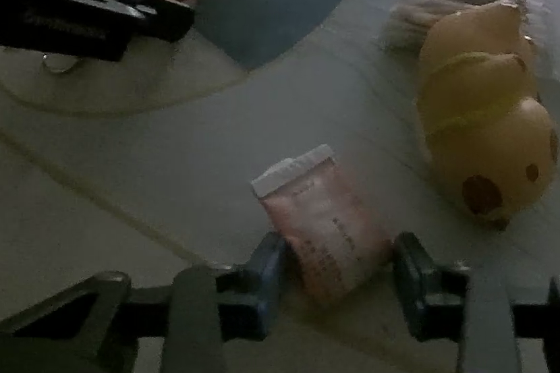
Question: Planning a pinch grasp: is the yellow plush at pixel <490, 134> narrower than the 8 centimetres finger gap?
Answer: yes

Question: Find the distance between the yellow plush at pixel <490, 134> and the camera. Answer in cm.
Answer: ~15.0 centimetres

